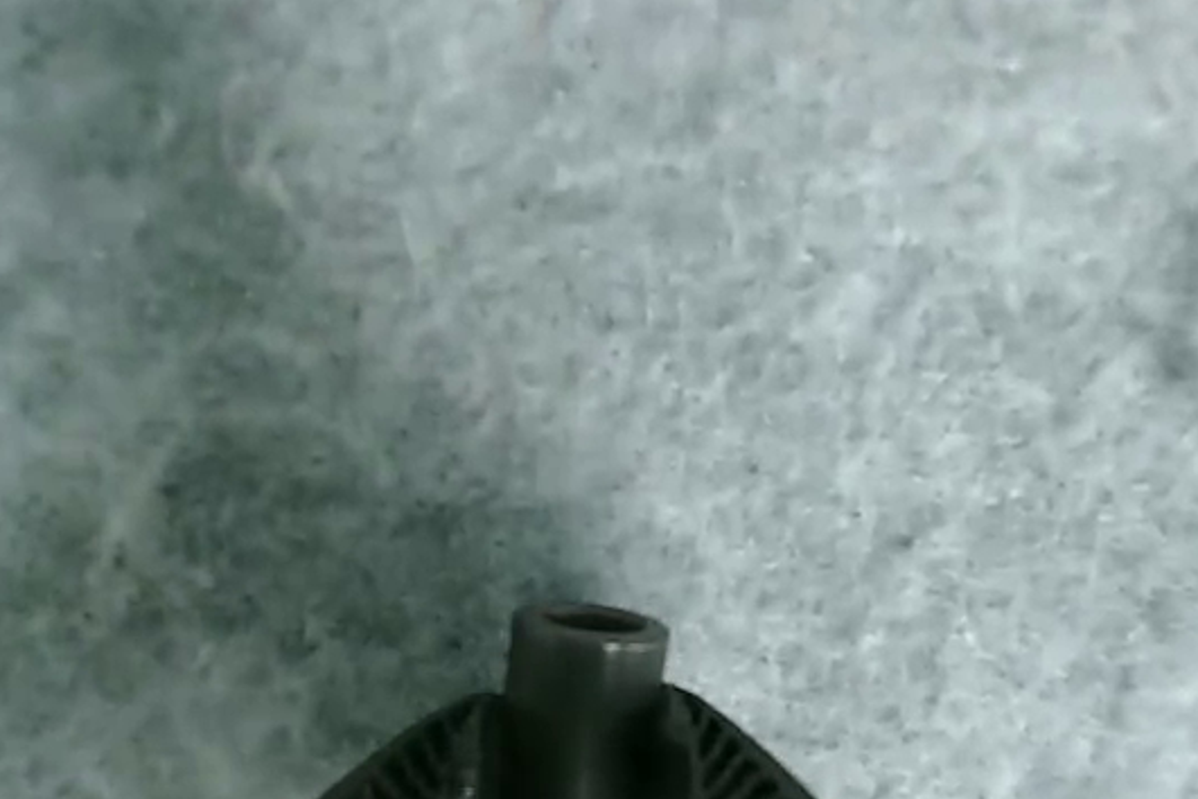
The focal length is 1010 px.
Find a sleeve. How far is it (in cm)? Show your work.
Position in the image: (569, 779)
Edge pixels: (479, 757), (656, 776)
Span in the image = √((656 - 479)² + (776 - 757)²) = 178 px
True span ≈ 2.1 cm
Distance from the camera = focal length · true span / span in the image = 1010 · 2.1 / 178 = 11.9 cm
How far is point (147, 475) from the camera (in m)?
0.145
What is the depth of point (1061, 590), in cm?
14.4
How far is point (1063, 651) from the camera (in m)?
0.143
